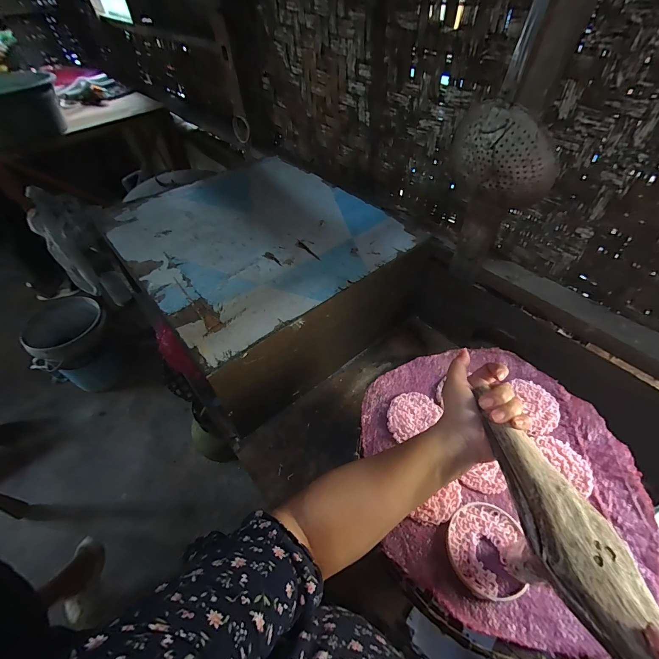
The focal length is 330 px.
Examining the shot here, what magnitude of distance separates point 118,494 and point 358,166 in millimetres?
1539

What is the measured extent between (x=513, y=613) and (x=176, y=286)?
2.132 ft

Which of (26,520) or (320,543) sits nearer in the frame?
(320,543)

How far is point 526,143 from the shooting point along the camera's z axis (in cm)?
47.8

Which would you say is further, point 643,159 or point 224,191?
point 224,191

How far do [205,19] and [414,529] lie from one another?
1.528m

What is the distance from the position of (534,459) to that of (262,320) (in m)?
0.409

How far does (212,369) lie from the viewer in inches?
19.25

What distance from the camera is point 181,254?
677mm

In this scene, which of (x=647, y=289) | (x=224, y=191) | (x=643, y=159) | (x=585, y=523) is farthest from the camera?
(x=224, y=191)

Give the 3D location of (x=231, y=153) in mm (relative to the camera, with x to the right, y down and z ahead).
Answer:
(-456, -821, 1535)

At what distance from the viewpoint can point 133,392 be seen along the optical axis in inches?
63.50

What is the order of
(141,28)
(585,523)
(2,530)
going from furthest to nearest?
(141,28), (2,530), (585,523)

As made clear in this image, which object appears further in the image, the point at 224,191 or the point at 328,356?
the point at 224,191

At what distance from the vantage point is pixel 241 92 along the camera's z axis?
112.8 centimetres

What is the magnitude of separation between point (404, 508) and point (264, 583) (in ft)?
0.497

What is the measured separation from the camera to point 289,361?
60.6 cm

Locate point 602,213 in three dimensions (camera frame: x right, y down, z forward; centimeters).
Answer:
(51.7, -22.0, 62.4)

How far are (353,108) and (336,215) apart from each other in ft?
1.233

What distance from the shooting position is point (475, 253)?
70.4 cm

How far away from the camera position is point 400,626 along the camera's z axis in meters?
0.468

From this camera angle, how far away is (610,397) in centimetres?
64.6

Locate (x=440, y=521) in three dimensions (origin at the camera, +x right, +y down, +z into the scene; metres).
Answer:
(0.127, 0.220, 0.377)
